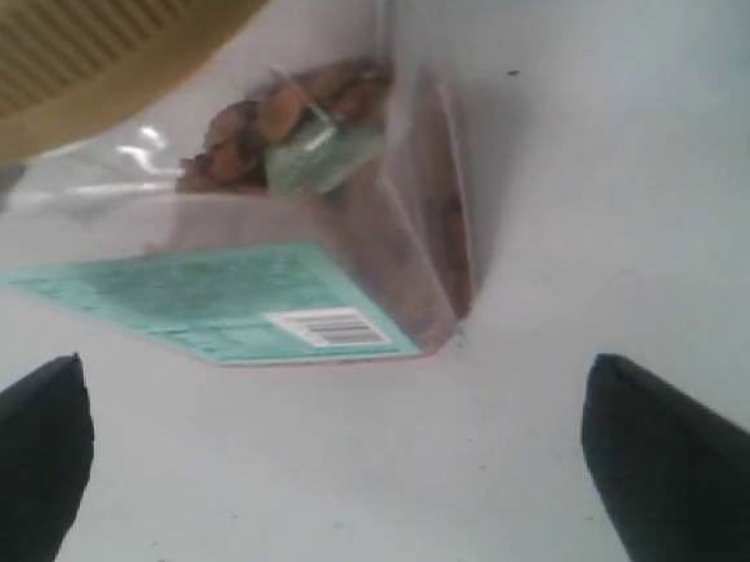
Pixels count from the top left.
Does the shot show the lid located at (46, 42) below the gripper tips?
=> no
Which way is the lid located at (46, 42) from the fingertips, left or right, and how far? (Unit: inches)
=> left 1.2
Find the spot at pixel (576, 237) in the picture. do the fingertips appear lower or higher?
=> lower
